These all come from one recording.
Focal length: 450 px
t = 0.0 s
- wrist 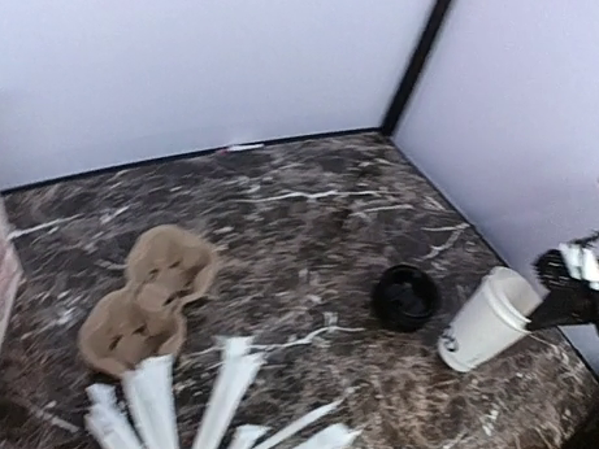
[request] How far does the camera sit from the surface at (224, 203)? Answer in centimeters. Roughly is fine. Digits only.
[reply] 68
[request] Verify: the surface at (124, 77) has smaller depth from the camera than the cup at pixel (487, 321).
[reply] no
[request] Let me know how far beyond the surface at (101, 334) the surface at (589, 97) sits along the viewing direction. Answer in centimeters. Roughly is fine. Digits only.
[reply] 19
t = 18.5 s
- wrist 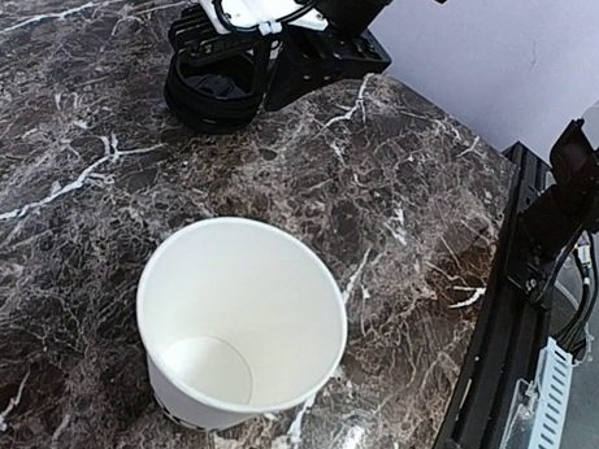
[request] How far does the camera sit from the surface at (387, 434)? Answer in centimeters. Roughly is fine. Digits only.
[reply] 28
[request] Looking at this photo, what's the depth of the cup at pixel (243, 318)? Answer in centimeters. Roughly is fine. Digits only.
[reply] 25
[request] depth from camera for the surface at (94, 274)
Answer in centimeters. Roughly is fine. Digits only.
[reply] 27
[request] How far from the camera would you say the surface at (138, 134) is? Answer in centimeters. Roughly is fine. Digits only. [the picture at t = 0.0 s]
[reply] 69
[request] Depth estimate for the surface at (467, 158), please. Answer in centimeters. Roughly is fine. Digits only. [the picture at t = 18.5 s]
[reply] 53
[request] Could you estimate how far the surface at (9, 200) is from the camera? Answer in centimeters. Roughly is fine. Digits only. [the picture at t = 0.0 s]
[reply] 56
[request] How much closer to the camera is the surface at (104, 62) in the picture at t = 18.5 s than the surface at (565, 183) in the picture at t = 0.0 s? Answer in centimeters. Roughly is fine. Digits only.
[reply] 30
